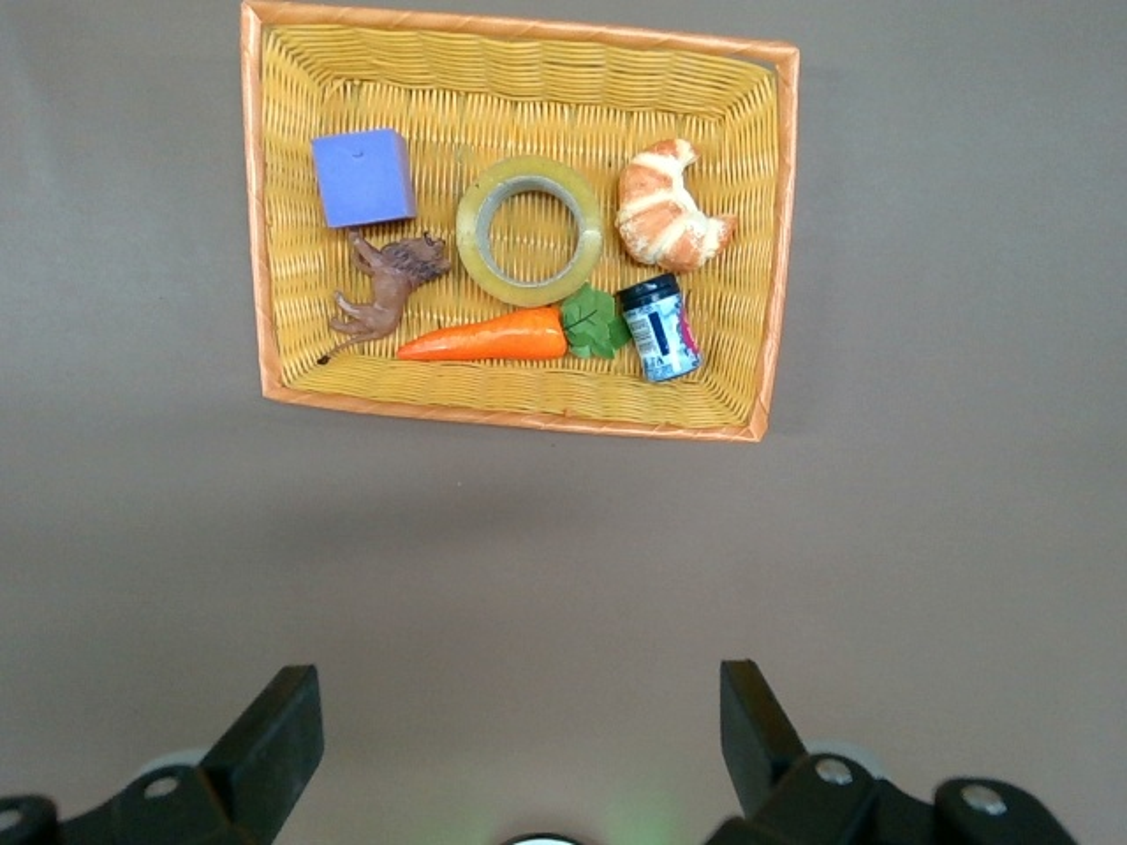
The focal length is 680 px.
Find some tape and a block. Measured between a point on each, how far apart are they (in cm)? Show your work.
Tape: pixel (522, 175), depth ≈ 50.5 cm
Block: pixel (365, 185), depth ≈ 49.3 cm
Gap across the image ≈ 11.4 cm
Depth gap = 50.5 − 49.3 = 1.2 cm
Total distance = √(gap across the image² + depth gap²) = √(11.4² + 1.2²) = 11.5 cm
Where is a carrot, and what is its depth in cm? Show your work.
Location: (530, 333)
Opposite edges: (398, 349), (564, 331)
Span in the image = √((564 − 398)² + (349 − 331)²) = 167 px
True span ≈ 14.1 cm
Depth = focal length × true span ÷ span in the image = 680 × 14.1 ÷ 167 = 57.4 cm
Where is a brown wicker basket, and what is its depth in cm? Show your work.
Location: (479, 92)
Opposite edges: (250, 204), (788, 242)
Span in the image = √((788 − 250)² + (242 − 204)²) = 539 px
True span ≈ 39.1 cm
Depth = focal length × true span ÷ span in the image = 680 × 39.1 ÷ 539 = 49.3 cm
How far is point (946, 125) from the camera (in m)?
0.535
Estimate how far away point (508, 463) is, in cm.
59.4
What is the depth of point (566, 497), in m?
0.599
